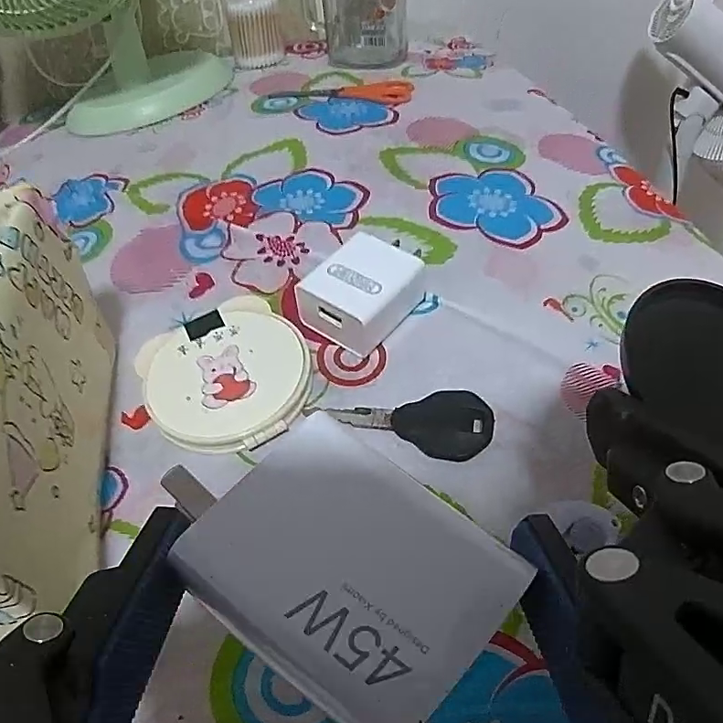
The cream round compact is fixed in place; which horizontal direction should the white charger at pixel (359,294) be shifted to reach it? Left.
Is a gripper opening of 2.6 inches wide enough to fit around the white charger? Yes.
